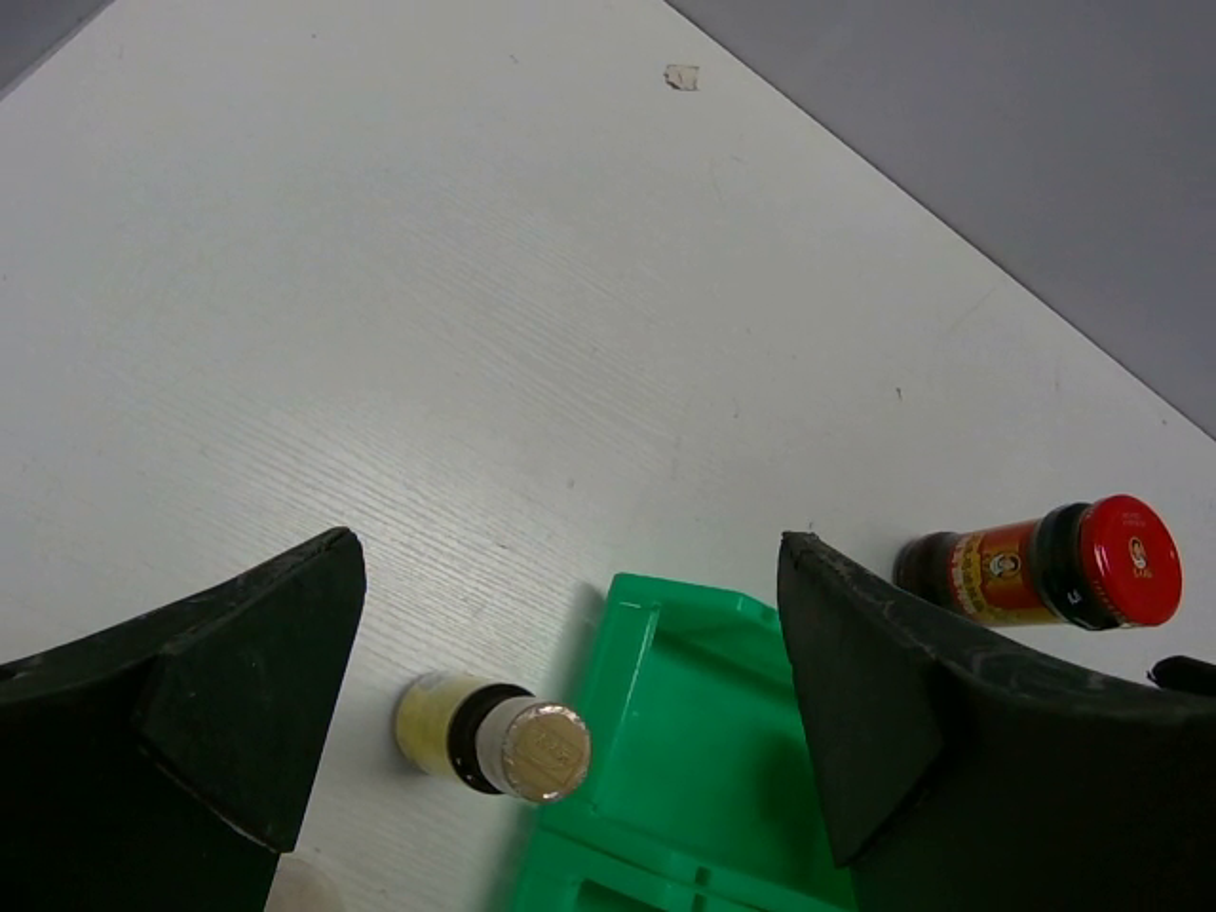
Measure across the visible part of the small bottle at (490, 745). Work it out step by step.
Physical size ≈ 3.4 cm
Opposite edges: (481, 790), (504, 684)
Size in pixels = √((504 - 481)² + (790 - 684)²) = 108 px
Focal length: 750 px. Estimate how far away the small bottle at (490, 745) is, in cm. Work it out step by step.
Distance = focal length × physical size / size in pixels = 750 × 3.4 / 108 = 23.6 cm
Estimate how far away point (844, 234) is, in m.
0.534
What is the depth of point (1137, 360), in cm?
62.6
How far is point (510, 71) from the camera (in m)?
0.453
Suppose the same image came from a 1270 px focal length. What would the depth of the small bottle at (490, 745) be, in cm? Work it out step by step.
Distance = focal length × physical size / size in pixels = 1270 × 3.4 / 108 = 40.0 cm
